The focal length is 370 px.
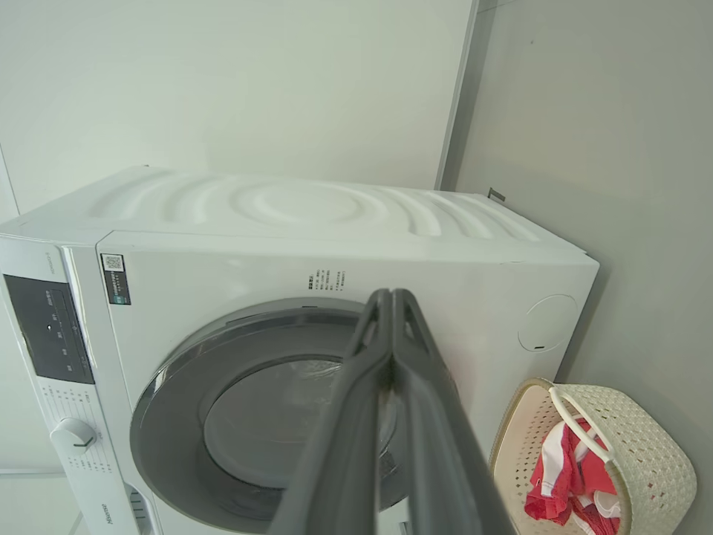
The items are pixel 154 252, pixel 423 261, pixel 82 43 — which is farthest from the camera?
pixel 82 43

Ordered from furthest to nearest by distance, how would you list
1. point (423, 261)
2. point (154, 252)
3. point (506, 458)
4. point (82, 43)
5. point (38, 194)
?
point (38, 194) → point (82, 43) → point (506, 458) → point (423, 261) → point (154, 252)

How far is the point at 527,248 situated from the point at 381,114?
21.99 inches

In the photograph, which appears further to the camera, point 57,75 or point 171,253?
point 57,75

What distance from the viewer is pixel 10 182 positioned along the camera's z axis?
805mm

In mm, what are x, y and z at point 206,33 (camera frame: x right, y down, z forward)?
(-306, -476, 745)

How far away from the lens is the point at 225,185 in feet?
1.70

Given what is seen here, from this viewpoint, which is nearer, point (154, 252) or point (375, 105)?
point (154, 252)

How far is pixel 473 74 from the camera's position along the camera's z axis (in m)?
0.90

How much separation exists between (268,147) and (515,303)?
2.199ft

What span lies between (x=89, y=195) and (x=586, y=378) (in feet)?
2.37

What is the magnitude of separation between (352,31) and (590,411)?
83.3 centimetres

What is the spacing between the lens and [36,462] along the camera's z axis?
107.6cm

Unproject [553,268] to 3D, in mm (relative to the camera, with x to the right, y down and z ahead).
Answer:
(258, 2, 466)

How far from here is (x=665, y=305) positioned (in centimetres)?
42.2

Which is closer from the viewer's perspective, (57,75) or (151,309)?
(151,309)

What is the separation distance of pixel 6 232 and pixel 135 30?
0.61 metres

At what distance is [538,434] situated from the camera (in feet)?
1.81

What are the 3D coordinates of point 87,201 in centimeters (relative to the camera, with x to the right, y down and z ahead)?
(-30.1, -7.4, 41.8)

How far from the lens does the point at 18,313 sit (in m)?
0.35

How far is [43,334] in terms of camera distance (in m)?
0.36

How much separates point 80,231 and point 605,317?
638 millimetres

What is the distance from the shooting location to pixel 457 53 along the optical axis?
2.769 ft
